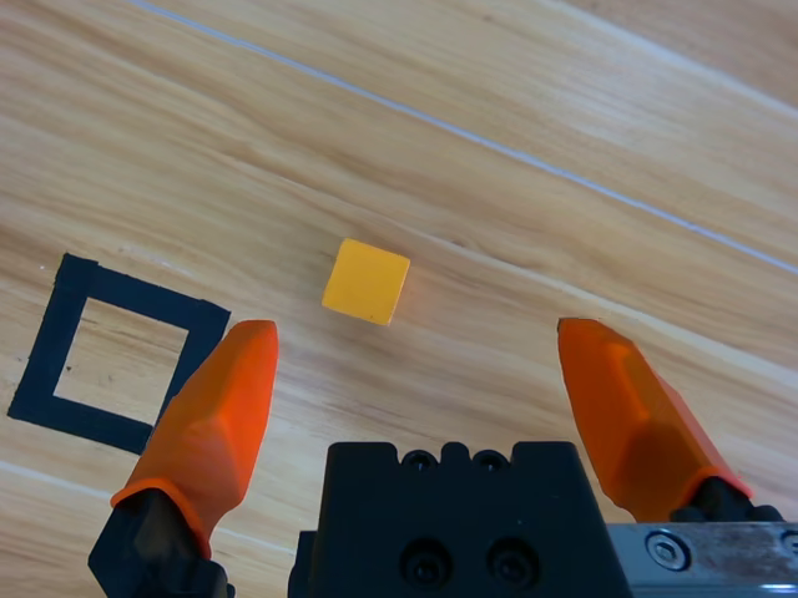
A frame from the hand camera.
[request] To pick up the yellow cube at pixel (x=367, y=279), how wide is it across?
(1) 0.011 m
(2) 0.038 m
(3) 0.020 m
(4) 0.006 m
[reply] (2)
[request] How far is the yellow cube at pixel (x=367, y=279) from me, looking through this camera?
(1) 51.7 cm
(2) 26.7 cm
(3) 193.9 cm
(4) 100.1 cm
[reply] (2)
